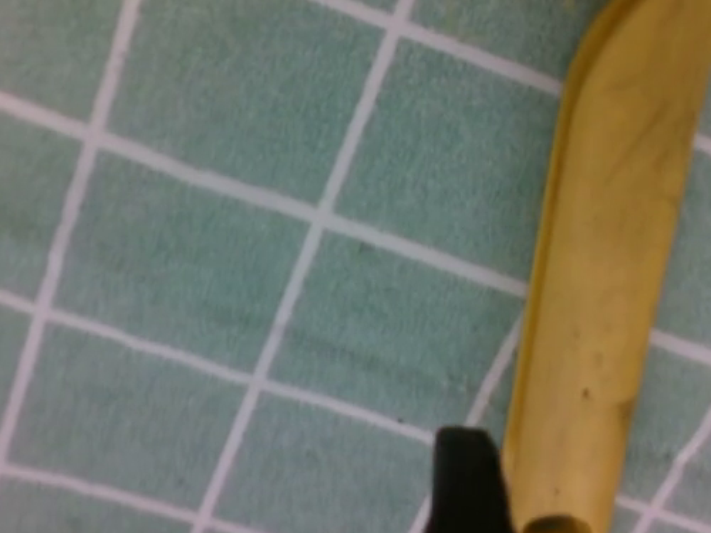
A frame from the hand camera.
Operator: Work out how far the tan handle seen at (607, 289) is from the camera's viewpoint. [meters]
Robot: 0.161
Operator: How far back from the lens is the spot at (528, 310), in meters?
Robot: 0.170
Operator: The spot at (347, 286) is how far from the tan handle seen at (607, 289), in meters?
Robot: 0.051
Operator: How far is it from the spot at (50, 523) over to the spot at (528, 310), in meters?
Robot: 0.116
